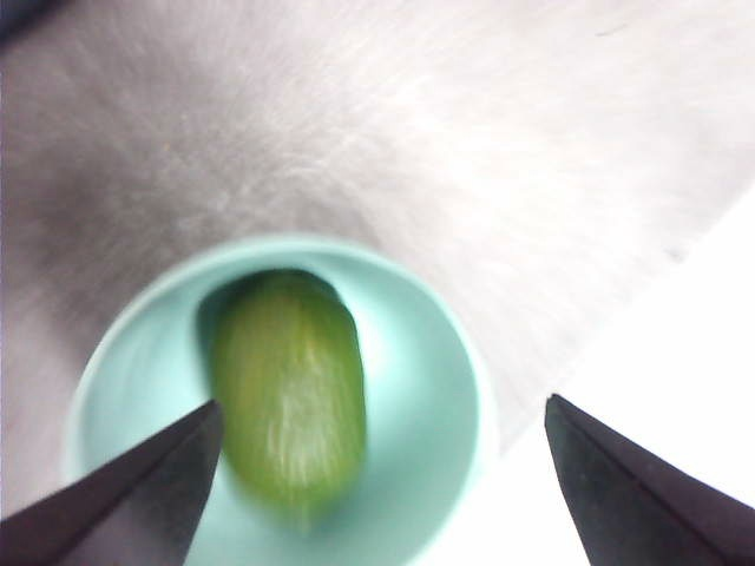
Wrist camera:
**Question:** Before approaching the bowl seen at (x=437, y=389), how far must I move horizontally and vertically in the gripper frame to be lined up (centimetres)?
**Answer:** right by 1.7 cm, down by 2.9 cm

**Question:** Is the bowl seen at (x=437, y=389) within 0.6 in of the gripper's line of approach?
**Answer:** no

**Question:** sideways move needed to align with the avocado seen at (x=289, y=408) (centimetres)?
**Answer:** left by 2.9 cm

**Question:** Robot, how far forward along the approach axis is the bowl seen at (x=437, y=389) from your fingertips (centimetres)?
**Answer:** 5.7 cm

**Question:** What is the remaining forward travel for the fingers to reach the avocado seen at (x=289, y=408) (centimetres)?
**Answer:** 3.0 cm

